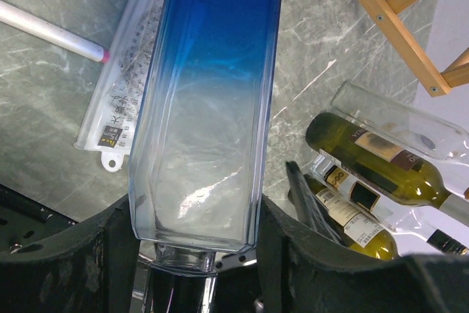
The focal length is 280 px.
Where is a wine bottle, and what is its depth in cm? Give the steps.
Location: (422, 131)
Opposite edges: (407, 146), (422, 111)
Span in the image = √((422 - 407)² + (146 - 111)²) = 38 px
Actual span ≈ 5.6 cm
Depth = focal length × actual span / span in the image = 280 × 5.6 / 38 = 41.3 cm
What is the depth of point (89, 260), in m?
0.075
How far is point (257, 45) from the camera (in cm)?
13.2
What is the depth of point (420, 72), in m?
0.321
